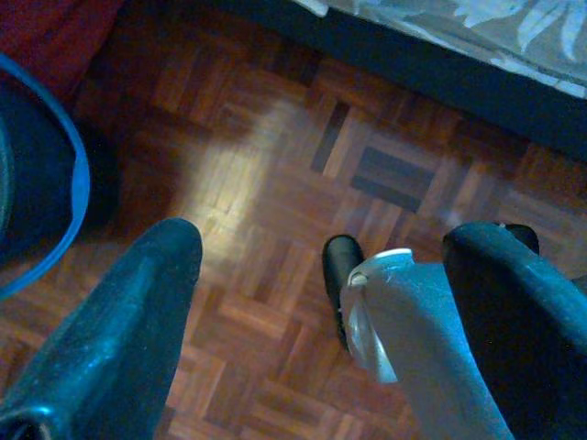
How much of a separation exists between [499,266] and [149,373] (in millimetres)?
72

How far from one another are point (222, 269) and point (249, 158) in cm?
20.5

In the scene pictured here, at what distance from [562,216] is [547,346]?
0.704 metres

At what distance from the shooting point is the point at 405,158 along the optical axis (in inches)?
24.55

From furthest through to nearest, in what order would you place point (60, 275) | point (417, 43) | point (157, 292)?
point (60, 275)
point (417, 43)
point (157, 292)

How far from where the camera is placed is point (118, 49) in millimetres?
625

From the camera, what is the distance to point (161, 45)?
2.035 ft

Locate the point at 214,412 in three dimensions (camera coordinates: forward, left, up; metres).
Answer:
(0.697, 0.153, -0.366)

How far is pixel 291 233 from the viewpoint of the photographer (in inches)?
25.36

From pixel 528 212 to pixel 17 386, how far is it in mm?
730

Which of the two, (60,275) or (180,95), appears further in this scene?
(60,275)

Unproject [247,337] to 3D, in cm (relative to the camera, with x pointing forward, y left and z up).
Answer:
(67.2, 8.6, -21.4)

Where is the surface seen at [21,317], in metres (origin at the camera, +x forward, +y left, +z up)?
(0.692, 0.518, -0.184)

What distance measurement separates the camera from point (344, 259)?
60.0 centimetres

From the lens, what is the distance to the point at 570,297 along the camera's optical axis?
6.3 cm

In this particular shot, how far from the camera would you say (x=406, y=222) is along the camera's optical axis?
2.085 feet

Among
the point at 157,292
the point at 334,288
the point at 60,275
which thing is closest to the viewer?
the point at 157,292

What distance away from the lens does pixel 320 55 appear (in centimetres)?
60.9

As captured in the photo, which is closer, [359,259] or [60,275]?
[359,259]

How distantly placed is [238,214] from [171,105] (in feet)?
0.728

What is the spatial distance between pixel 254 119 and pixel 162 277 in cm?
58.9

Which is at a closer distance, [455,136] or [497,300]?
[497,300]

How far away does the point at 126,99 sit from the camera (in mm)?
635
